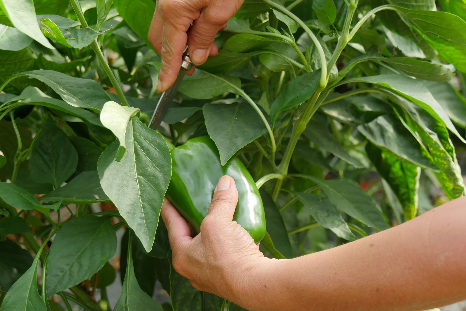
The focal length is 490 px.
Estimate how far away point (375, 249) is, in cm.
32.0
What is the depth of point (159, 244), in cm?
47.2
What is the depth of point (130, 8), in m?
0.47
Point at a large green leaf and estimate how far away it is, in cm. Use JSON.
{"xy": [137, 178], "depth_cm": 36.5}
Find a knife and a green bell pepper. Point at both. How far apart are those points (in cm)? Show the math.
Knife: at (170, 94), depth ≈ 46.2 cm
Green bell pepper: at (204, 182), depth ≈ 42.0 cm
Difference across the image ≈ 8.8 cm
Depth difference = 46.2 − 42.0 = 4.2 cm
Distance = √(difference across the image² + depth difference²) = √(8.8² + 4.2²) = 9.8 cm
